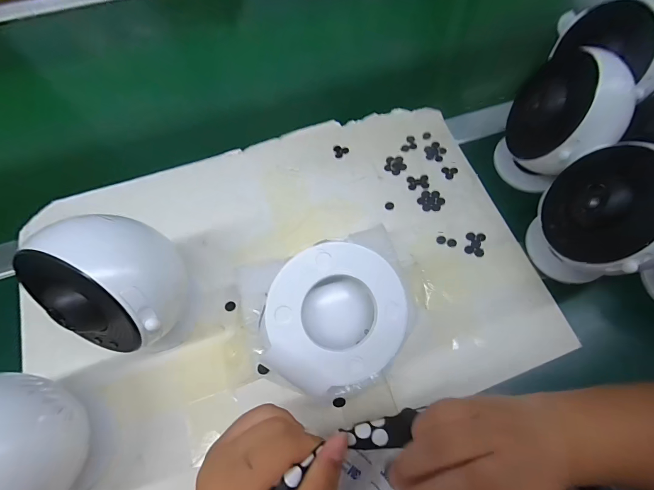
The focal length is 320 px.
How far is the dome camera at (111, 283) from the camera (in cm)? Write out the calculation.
Edge pixels: (16, 278), (187, 278)
Physical size ≈ 12.7 cm
Size in pixels = 187 - 16 = 171 px
Distance from the camera = focal length * physical size / size in pixels = 320 * 12.7 / 171 = 23.8 cm
